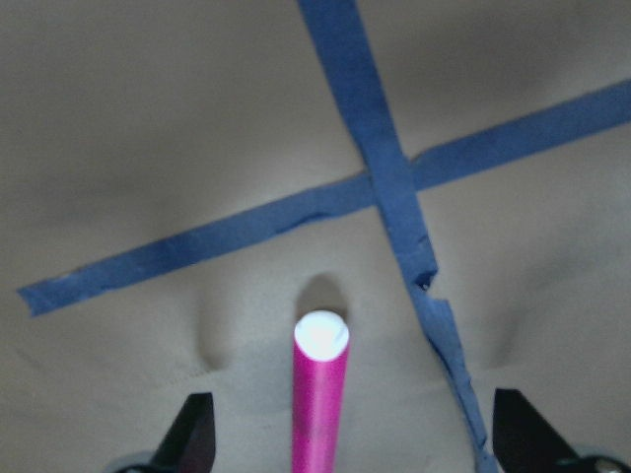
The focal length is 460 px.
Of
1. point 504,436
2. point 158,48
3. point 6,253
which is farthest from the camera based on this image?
point 504,436

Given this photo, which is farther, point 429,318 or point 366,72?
point 429,318

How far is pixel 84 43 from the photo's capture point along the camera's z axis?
8.8cm

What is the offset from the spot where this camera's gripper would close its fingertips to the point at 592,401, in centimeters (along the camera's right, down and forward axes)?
(8.5, -0.1, 0.1)

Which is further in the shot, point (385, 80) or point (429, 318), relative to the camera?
point (429, 318)

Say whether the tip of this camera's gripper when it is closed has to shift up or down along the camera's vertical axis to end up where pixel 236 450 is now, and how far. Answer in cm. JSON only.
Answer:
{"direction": "down", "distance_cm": 2.2}

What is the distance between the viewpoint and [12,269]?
11.9 centimetres

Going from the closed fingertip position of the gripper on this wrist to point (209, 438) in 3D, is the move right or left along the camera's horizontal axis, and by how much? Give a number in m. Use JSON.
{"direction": "left", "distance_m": 0.045}

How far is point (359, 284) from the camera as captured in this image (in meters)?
0.13

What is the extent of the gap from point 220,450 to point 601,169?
157mm

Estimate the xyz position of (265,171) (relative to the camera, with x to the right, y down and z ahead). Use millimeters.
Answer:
(-13, -14, 105)

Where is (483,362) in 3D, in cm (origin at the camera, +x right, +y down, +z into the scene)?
(5.2, 4.1, 14.6)

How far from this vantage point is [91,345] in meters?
0.14

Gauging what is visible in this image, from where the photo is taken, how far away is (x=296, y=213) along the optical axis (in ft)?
0.37

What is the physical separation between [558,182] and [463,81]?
37 millimetres

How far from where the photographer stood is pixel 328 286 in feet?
0.41

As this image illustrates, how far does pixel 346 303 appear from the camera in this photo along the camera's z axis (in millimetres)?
130

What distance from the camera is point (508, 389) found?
0.14 m

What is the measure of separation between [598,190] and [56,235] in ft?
0.44

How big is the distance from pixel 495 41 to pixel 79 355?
141 millimetres

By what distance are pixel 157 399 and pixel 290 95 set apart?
0.371 feet

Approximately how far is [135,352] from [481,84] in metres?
0.12

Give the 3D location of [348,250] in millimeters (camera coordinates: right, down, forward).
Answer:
(7, 5, 119)

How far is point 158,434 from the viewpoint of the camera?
16.4 centimetres

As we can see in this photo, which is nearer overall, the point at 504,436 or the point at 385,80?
the point at 385,80

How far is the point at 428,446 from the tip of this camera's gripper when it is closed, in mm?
40

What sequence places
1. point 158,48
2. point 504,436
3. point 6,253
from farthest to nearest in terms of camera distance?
point 504,436 → point 6,253 → point 158,48
